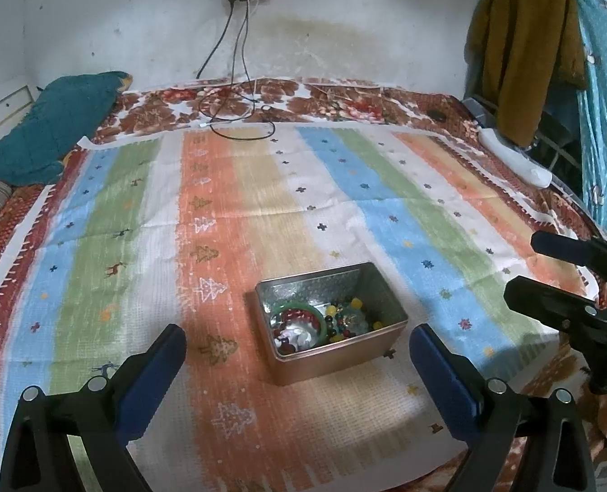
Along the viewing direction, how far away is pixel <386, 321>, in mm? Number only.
302
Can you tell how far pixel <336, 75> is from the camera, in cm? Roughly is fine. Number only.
104
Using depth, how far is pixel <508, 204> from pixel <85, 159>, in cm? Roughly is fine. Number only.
120
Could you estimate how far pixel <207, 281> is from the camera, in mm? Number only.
342
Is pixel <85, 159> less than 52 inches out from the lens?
yes
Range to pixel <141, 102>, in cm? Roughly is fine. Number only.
78
